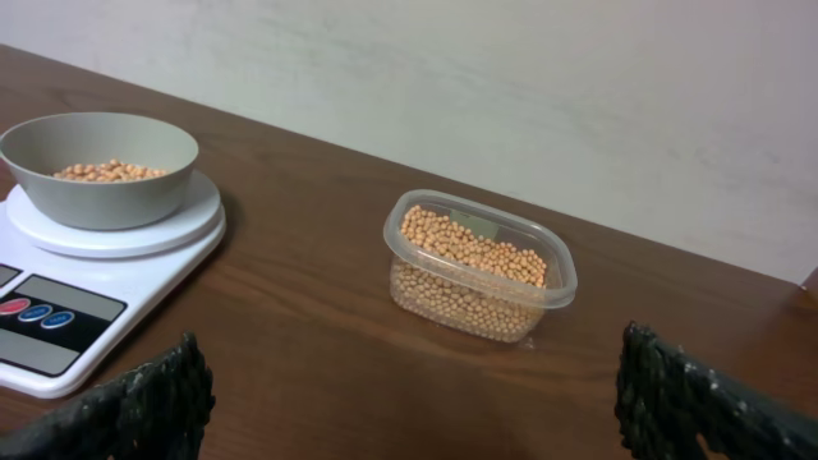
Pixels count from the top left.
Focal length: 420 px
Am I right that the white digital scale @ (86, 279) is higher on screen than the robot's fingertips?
Yes.

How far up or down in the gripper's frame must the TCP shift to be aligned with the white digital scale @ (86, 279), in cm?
Down: 7.2 cm.

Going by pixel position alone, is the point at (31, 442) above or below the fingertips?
Below.

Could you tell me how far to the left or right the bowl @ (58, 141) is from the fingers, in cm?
Left: 26.8 cm.

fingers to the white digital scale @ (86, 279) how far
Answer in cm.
27.4 cm.

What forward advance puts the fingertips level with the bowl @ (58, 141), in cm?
24.0 cm.

